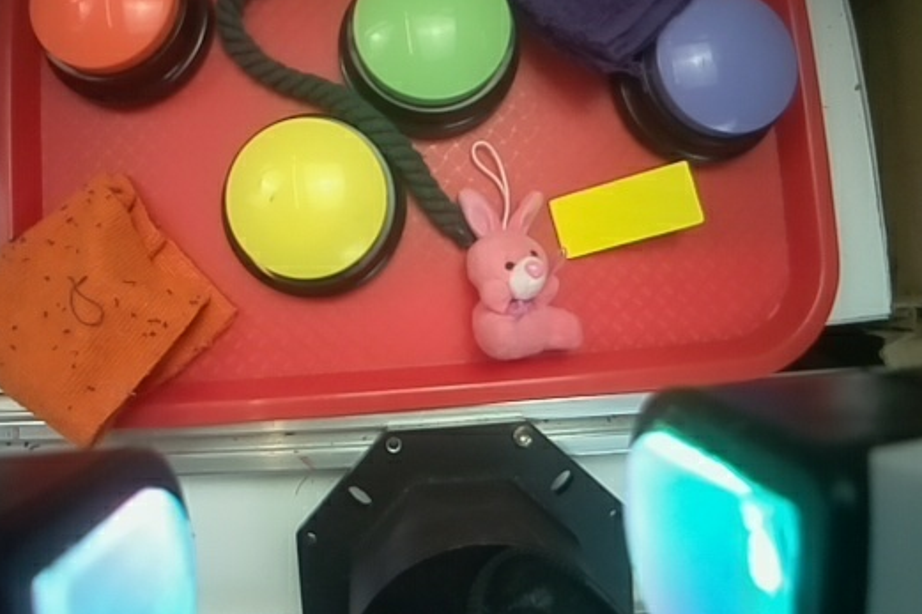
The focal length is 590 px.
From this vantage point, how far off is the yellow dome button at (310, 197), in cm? 26.1 cm or so.
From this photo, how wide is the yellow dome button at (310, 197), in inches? Something like 2.9 in.
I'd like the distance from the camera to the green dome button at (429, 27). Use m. Around 0.265 m.
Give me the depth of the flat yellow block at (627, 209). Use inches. Around 11.0 in.
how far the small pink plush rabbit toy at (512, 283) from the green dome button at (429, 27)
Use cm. About 12.3 cm, straight-line.
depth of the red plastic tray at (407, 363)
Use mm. Roughly 294 mm from the viewpoint.
